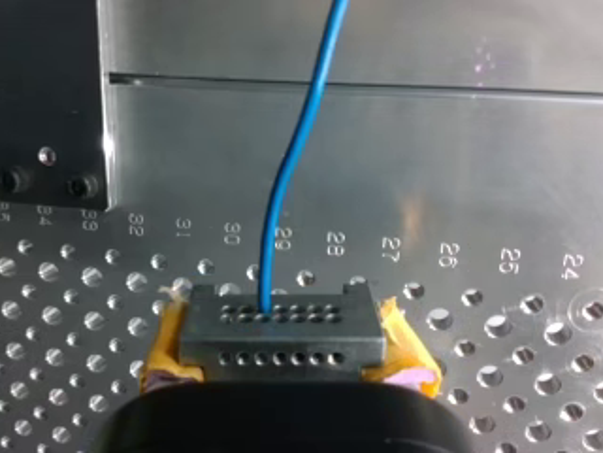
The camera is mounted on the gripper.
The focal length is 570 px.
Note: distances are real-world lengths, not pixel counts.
How far are the spot at pixel (441, 293) and the spot at pixel (76, 242) from each other?
~146 millimetres.
How far are the spot at pixel (571, 408) and the spot at pixel (236, 261) from each other?
~134 millimetres.
How far are the spot at pixel (553, 199) and the spot at pixel (134, 289) from each other?
~160 millimetres.
